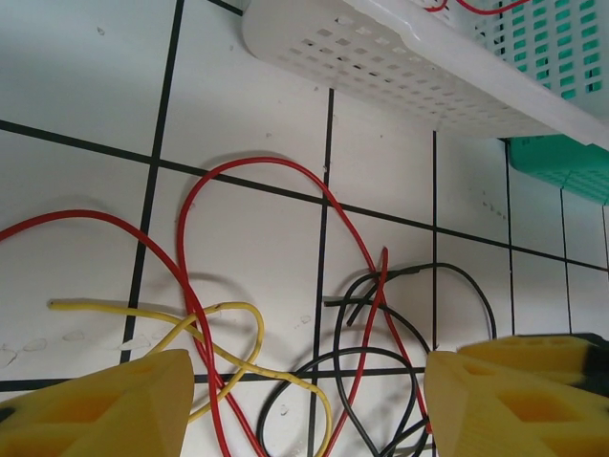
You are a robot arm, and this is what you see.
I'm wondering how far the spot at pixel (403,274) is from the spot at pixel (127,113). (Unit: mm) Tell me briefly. distance from the spot at pixel (127,113) to the spot at pixel (403,274) is roughly 191 mm
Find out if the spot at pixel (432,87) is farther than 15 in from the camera no
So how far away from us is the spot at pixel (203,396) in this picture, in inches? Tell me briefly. In camera coordinates, the spot at pixel (203,396) has a depth of 7.0 in.
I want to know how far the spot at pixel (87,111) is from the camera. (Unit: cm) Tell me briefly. The spot at pixel (87,111) has a depth from the camera of 16.7 cm.
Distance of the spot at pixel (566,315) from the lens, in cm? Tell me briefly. The spot at pixel (566,315) is at a depth of 36.8 cm.
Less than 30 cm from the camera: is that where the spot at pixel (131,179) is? yes
